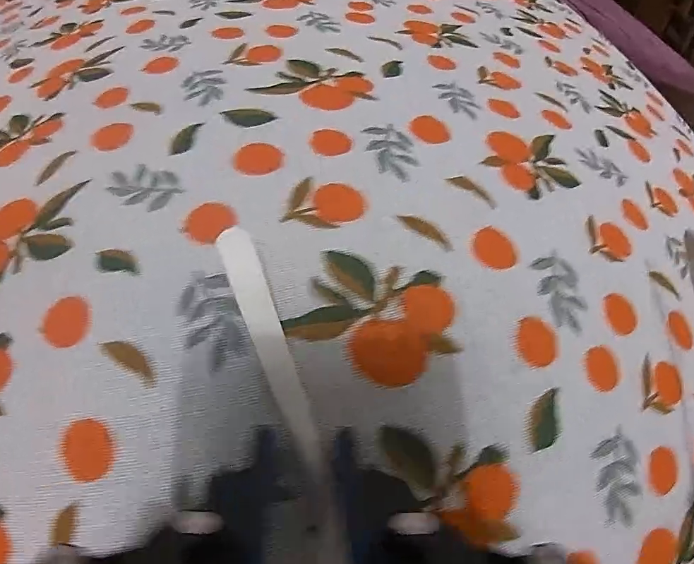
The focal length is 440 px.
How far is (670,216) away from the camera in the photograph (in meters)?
0.214

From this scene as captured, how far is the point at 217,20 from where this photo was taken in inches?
10.11

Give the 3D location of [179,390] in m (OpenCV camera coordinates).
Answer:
(-0.053, 0.034, 0.128)

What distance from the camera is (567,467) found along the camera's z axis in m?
0.130

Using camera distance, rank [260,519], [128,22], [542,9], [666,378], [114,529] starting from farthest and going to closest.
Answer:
[542,9]
[128,22]
[666,378]
[114,529]
[260,519]

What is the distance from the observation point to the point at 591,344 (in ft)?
0.516

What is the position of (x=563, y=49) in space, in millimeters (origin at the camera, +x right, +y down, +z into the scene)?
(193, -209, 311)

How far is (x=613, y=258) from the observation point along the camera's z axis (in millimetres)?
184

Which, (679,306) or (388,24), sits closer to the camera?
(679,306)

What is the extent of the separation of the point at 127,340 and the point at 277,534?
81 millimetres

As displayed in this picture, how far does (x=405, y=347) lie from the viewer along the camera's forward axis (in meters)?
0.146

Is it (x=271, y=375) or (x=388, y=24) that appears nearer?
(x=271, y=375)

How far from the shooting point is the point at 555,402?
5.60 inches

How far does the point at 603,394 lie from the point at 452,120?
0.153 meters

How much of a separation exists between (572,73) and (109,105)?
1.074ft

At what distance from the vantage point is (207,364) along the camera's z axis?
13.4 cm

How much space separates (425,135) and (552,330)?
0.363 ft

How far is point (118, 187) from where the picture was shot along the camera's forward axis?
0.551 ft

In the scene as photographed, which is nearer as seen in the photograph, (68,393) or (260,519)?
(260,519)

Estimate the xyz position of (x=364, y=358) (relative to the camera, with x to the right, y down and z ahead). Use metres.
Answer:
(0.006, 0.025, 0.142)

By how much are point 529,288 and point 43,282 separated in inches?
7.64

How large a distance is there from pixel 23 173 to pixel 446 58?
25.8 cm

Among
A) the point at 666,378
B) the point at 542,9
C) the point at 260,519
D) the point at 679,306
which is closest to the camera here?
the point at 260,519
